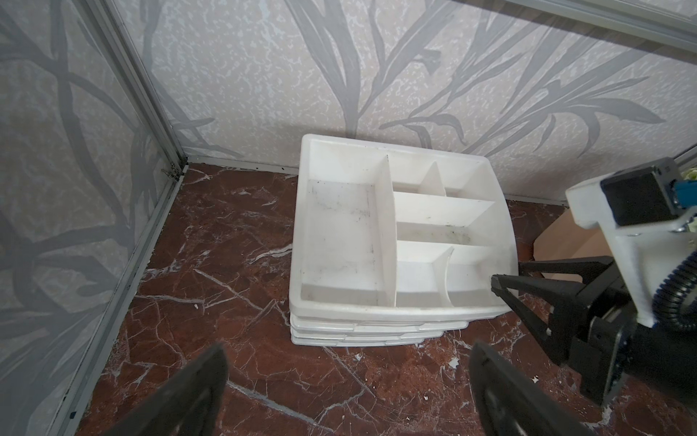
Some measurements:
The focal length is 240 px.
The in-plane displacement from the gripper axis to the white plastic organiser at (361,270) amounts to 1.6 cm to the right and 8.4 cm down.
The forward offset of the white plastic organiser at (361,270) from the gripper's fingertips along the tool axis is 15.5 cm.
